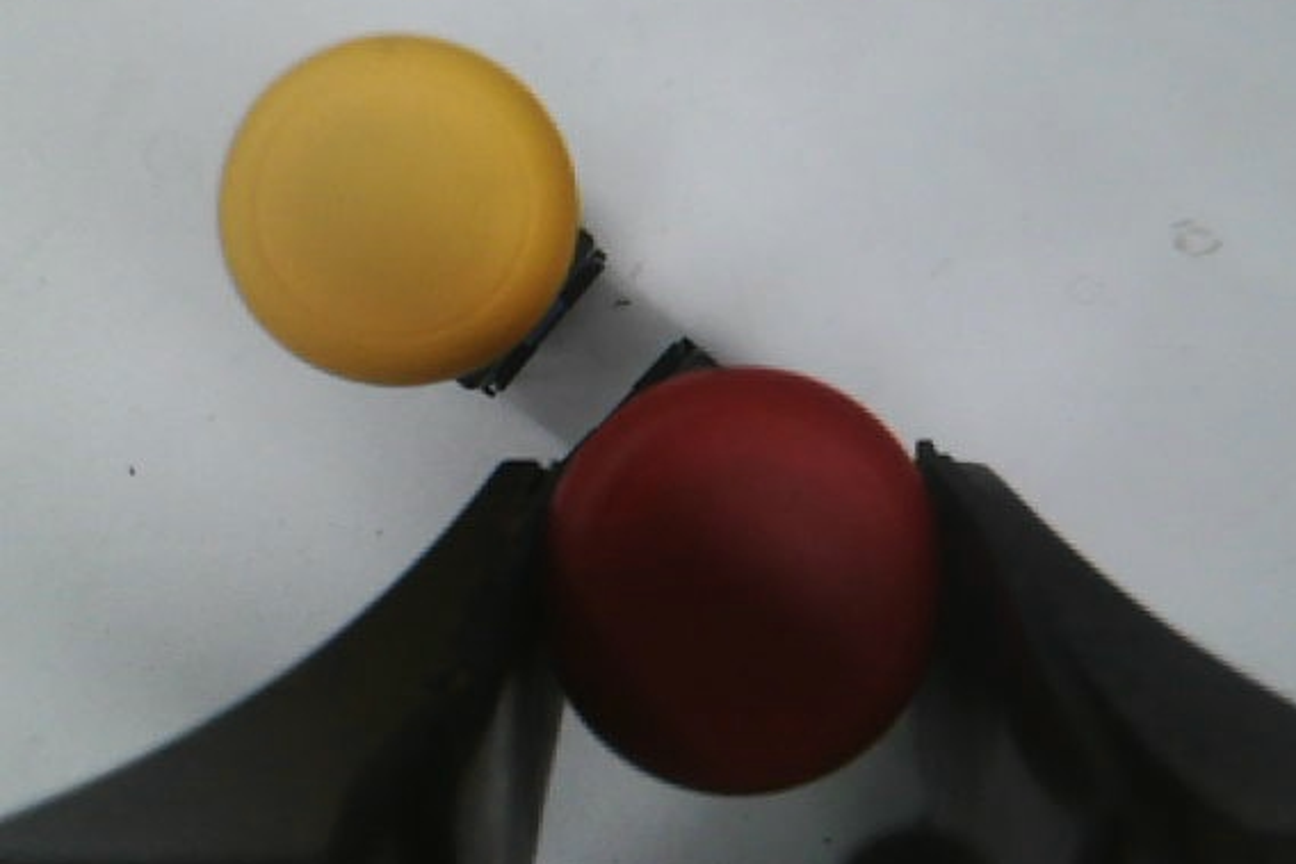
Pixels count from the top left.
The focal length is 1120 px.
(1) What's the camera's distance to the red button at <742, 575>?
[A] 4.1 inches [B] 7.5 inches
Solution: [A] 4.1 inches
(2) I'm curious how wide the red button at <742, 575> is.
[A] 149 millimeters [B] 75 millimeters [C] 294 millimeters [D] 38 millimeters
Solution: [D] 38 millimeters
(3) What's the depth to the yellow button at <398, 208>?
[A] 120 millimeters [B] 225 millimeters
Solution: [A] 120 millimeters
